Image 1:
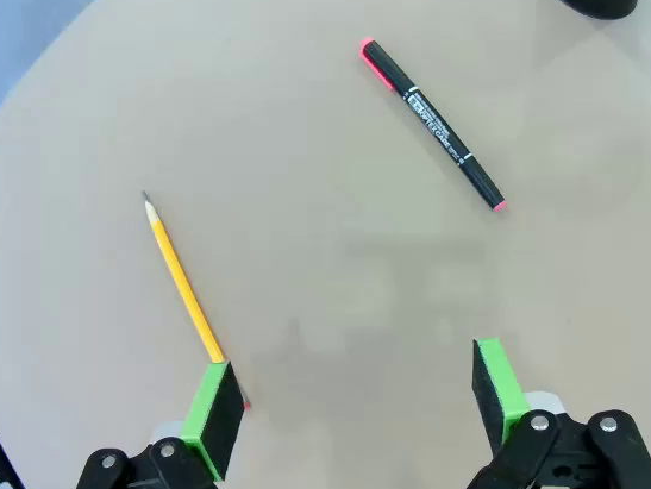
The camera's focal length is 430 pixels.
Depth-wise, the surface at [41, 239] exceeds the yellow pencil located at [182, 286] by 4.1 cm.
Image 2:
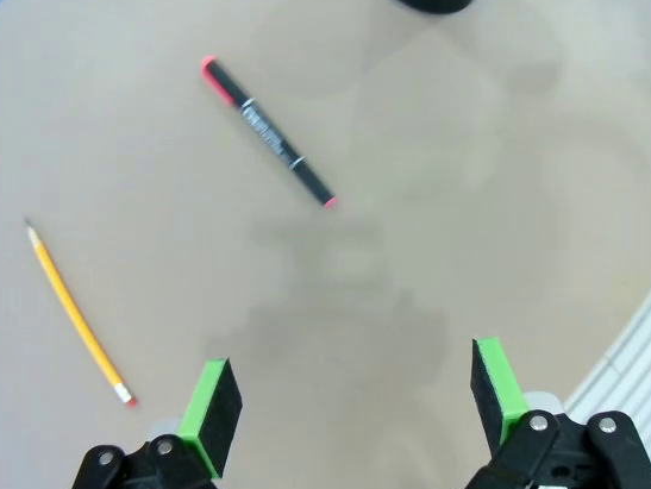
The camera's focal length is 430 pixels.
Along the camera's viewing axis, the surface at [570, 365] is 28.1 cm out.
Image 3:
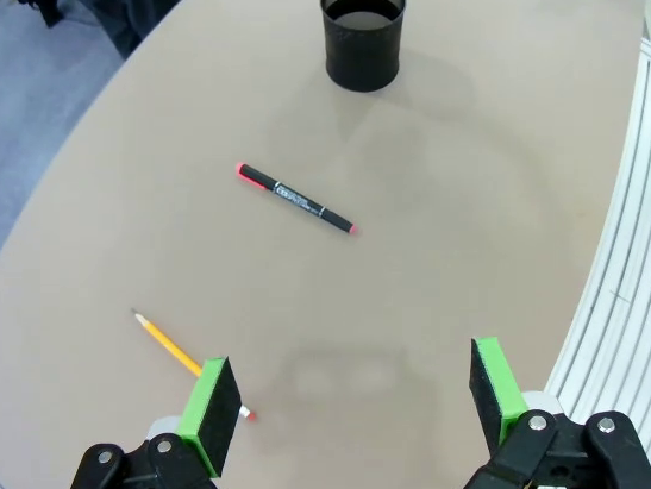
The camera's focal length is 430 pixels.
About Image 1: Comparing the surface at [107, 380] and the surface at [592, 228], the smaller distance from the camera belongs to the surface at [592, 228].
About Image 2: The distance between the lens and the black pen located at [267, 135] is 27.6 cm.
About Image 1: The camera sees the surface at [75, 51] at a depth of 32.3 cm.
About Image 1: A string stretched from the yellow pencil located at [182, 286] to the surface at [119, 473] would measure 18.6 cm.
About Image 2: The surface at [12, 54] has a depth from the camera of 28.6 cm.
